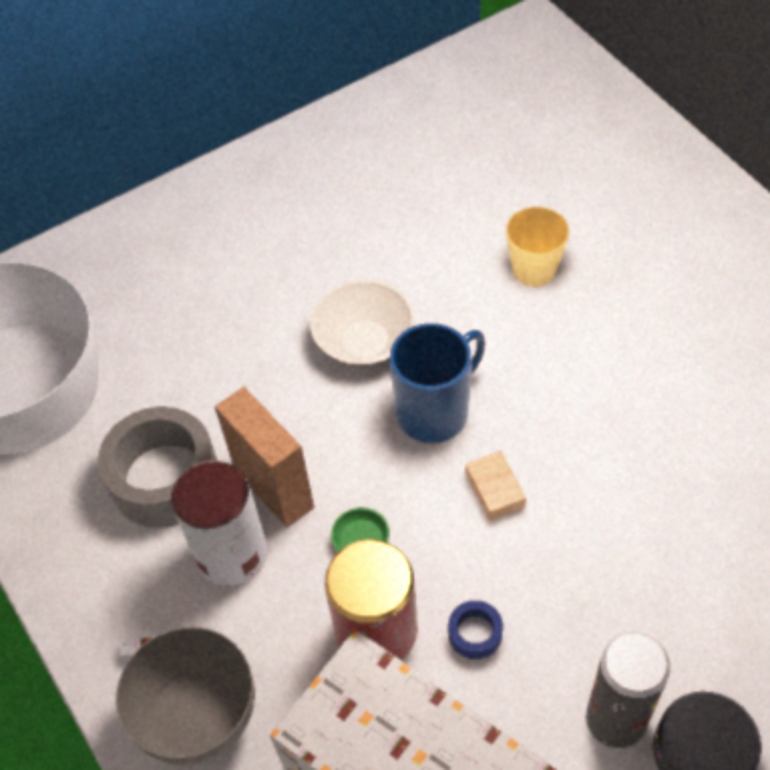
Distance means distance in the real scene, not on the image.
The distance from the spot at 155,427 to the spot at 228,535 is 19 centimeters.
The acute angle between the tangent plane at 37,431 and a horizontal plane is 79 deg.
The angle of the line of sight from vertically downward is 34 deg.
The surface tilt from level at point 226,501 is 1 deg.
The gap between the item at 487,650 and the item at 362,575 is 3 centimeters.
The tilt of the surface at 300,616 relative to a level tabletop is 0 deg.
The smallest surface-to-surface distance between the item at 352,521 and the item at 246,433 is 3 centimeters.
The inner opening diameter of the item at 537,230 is 6 centimeters.
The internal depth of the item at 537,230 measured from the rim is 6 centimeters.
